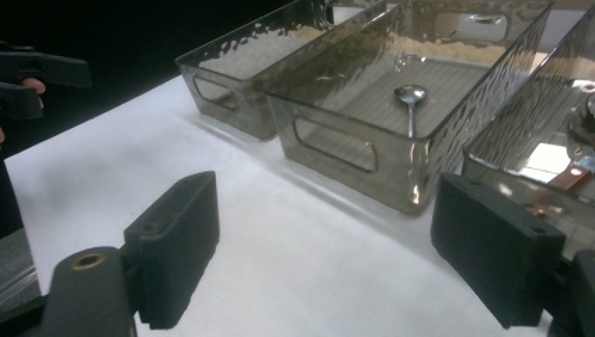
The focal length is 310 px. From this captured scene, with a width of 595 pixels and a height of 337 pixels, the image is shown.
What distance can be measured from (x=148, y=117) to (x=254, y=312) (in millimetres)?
358

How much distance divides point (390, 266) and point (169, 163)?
0.876 feet

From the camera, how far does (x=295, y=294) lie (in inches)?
8.18

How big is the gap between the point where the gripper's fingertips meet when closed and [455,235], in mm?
46

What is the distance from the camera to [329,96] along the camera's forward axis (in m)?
0.34

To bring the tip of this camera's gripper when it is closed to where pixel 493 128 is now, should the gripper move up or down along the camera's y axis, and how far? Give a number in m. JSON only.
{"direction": "up", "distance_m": 0.031}

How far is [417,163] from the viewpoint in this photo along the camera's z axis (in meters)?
0.20

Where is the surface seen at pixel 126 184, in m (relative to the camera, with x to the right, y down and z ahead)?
(-0.189, 0.018, 0.338)

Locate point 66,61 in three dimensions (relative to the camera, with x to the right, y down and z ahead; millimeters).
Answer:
(-220, -103, 289)

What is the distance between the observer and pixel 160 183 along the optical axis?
329mm

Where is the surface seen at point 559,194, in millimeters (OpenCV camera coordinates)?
(119, 12, 137)

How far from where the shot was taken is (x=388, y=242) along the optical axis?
223mm

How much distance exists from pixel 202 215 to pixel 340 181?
0.658 feet

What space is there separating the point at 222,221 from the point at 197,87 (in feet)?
0.65

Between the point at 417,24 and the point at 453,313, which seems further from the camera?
the point at 417,24

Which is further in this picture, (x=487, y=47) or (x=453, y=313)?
(x=487, y=47)

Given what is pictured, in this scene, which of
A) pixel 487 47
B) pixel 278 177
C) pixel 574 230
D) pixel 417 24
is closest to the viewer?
pixel 574 230

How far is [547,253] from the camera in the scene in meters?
0.06

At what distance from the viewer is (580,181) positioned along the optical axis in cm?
22.4

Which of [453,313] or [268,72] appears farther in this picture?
[268,72]

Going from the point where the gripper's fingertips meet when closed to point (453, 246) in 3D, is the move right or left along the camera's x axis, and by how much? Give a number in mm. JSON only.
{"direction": "right", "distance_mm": 36}

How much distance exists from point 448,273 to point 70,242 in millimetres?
327

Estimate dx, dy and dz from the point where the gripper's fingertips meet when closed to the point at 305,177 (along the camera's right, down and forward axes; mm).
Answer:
(-1, 2, 179)

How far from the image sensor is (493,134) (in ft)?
0.63

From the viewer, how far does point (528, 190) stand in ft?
0.48

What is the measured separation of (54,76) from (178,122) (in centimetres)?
14.8

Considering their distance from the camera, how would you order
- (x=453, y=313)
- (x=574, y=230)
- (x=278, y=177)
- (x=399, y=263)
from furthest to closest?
(x=278, y=177) → (x=399, y=263) → (x=453, y=313) → (x=574, y=230)
